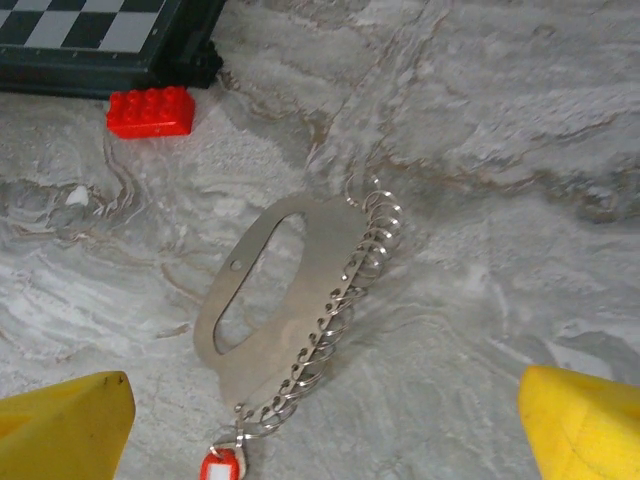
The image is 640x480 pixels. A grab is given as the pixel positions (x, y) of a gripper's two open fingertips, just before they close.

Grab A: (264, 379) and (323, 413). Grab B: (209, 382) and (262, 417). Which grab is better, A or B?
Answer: A

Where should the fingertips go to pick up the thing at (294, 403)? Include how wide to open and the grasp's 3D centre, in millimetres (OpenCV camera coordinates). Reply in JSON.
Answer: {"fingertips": [[270, 370], [320, 415]], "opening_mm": 38, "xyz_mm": [-15, 86, 220]}

